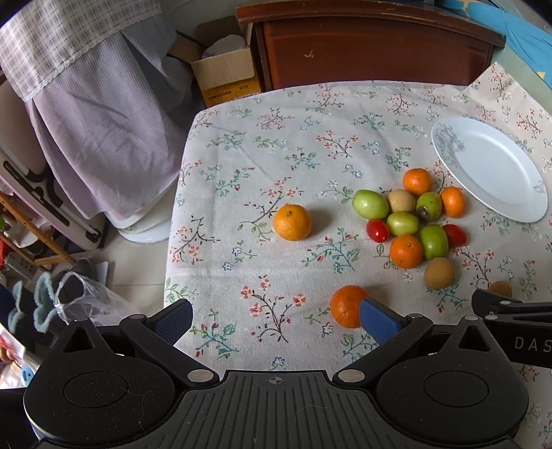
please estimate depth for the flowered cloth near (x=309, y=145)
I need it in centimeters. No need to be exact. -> 31
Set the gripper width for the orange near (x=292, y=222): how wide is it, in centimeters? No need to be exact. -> 3
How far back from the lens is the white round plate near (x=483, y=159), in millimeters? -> 262
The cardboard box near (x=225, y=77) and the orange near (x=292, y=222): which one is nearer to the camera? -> orange
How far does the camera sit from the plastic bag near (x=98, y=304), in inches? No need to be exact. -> 18
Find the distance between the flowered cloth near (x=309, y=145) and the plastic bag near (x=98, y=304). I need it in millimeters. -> 517
